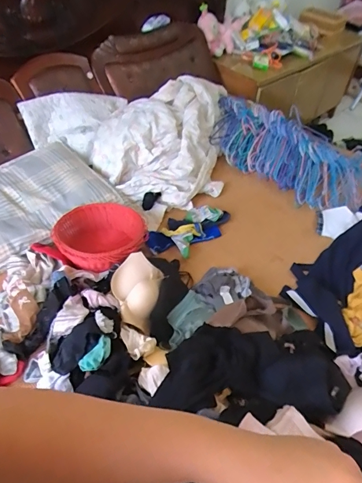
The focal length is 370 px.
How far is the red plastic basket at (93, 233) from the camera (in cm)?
118.7
